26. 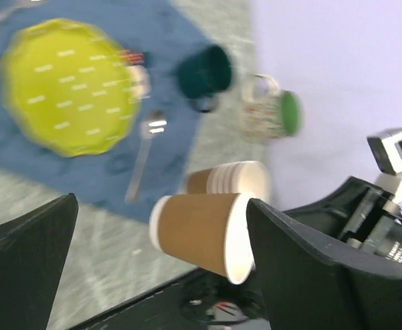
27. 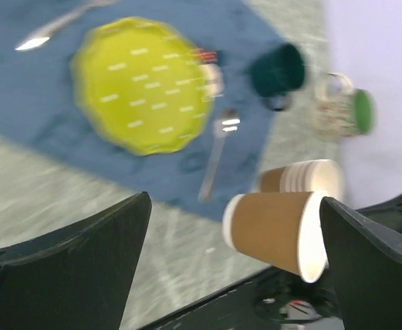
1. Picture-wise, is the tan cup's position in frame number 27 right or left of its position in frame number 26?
Right
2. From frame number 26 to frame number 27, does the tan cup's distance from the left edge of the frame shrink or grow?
Grow
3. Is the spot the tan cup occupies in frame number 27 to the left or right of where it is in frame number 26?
Right
